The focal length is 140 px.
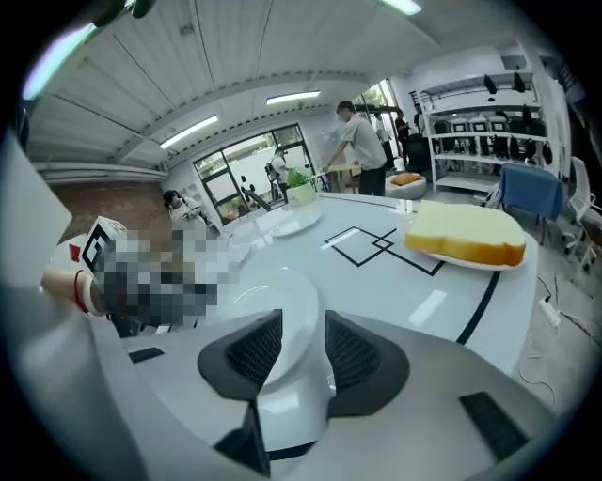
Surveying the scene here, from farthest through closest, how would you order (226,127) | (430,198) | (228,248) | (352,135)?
(226,127) > (430,198) > (352,135) > (228,248)

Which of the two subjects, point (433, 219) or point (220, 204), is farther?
point (220, 204)

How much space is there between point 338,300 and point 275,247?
7.81 inches

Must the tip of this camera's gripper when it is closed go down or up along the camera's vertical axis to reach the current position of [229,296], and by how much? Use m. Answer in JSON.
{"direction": "down", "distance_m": 0.032}

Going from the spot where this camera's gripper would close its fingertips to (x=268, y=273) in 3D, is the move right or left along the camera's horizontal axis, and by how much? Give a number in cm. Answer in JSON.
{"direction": "left", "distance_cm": 4.6}

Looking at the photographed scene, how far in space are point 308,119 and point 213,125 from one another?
286.5 centimetres

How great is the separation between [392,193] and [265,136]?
12.963ft

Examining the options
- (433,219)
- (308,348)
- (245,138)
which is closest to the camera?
(308,348)

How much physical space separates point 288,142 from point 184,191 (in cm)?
341.2

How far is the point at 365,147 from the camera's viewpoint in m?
1.232

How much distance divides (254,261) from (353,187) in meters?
4.295

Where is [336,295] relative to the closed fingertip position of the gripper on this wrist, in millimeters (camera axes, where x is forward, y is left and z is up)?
(36, -41, -3)

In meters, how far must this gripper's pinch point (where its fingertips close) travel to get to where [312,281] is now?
0.071

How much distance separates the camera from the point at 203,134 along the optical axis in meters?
2.647

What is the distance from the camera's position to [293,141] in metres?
4.014

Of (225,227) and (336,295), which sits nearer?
(336,295)

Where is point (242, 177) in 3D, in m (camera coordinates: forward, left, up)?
(3.923, 1.882, 2.002)

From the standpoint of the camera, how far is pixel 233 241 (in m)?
0.469

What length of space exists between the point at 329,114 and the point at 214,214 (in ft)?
16.378

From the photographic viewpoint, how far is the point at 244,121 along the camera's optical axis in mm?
3002

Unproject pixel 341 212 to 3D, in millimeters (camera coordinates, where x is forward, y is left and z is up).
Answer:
(345, -96, 74)

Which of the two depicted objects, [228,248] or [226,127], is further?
[226,127]

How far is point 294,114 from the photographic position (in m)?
3.434

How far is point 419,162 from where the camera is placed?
86.06 inches

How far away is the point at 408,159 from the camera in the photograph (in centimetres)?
237.7

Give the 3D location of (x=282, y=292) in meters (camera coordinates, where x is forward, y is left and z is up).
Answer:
(0.167, 0.026, -0.062)

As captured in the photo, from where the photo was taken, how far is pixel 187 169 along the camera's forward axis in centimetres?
310.1
